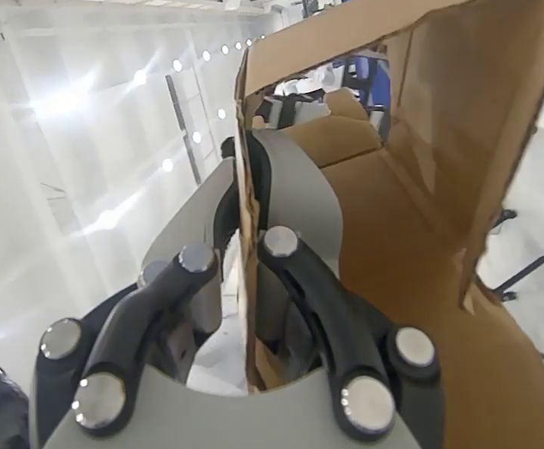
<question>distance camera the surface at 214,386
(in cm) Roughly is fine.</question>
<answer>about 47 centimetres</answer>
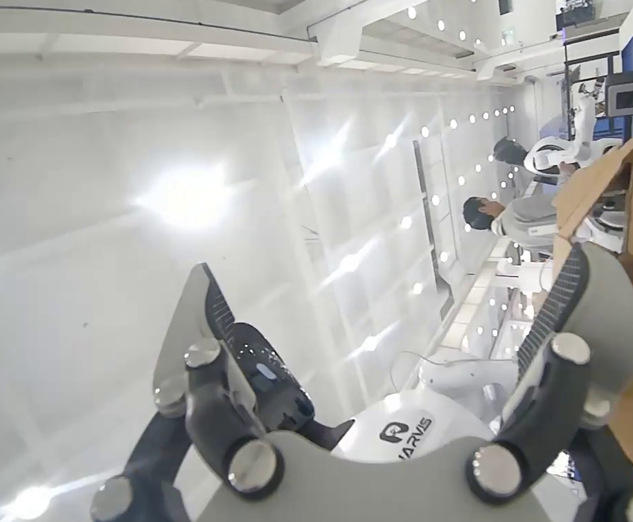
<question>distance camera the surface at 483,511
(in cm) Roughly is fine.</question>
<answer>about 5 centimetres</answer>
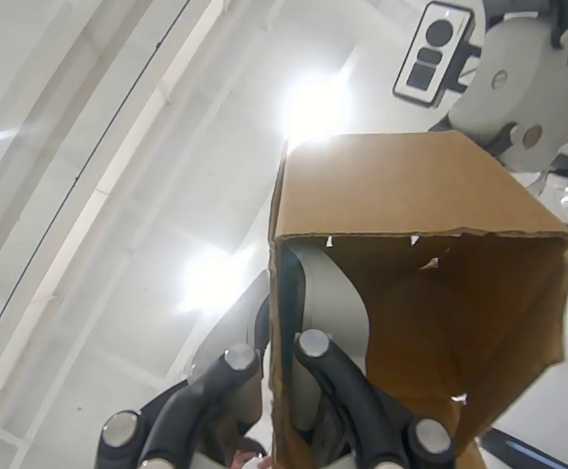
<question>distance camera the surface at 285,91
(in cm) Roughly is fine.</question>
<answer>about 391 centimetres</answer>
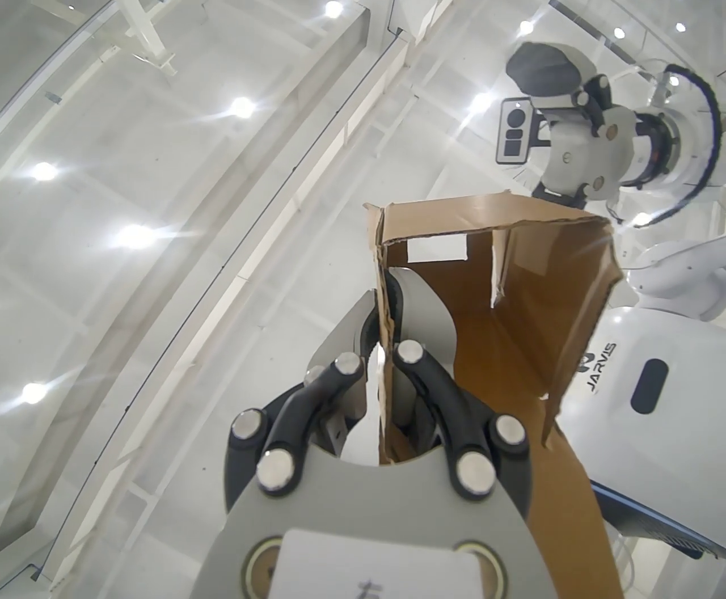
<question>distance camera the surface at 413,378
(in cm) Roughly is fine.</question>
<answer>about 8 centimetres</answer>
